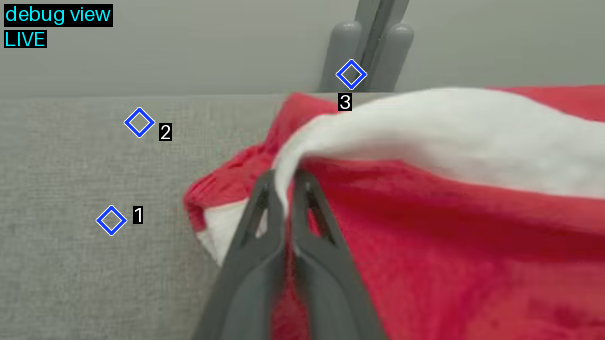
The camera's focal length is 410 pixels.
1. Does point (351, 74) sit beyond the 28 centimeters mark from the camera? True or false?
True
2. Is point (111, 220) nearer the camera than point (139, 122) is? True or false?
True
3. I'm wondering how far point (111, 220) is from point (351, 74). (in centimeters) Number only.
48.8
